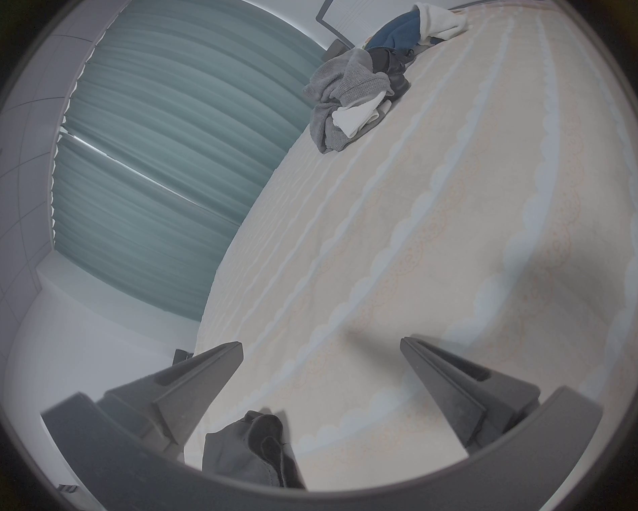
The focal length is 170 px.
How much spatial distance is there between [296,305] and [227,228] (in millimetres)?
1596

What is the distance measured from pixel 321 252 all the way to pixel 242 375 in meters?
0.233

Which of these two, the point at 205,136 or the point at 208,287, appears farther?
the point at 208,287

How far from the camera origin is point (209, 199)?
52.49 inches

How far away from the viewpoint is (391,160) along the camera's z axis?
0.172 metres

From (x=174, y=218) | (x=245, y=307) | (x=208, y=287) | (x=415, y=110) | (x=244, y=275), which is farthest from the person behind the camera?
(x=208, y=287)

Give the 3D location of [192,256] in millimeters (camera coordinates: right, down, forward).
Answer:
(-1306, 11, 1559)

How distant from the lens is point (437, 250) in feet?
0.326

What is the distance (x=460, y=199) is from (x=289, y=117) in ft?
5.047

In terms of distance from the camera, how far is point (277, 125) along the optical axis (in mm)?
1170

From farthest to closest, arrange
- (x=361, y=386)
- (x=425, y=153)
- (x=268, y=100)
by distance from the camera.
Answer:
(x=268, y=100) > (x=425, y=153) > (x=361, y=386)

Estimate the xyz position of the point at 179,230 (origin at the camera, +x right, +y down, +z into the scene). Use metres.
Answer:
(-1.324, -0.240, 1.377)

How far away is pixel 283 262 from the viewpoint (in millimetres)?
279

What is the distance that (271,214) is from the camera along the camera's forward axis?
508mm

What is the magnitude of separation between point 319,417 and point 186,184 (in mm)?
1732

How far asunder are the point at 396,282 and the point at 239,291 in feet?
1.365

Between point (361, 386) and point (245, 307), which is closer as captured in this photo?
point (361, 386)

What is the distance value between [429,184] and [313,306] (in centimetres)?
15.4

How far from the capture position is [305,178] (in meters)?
0.395

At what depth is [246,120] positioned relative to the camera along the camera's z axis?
1085 mm

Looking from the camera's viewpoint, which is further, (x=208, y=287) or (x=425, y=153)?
(x=208, y=287)

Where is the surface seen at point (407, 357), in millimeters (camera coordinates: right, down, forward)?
(50, 56, 83)

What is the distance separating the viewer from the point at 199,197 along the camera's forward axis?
1298mm
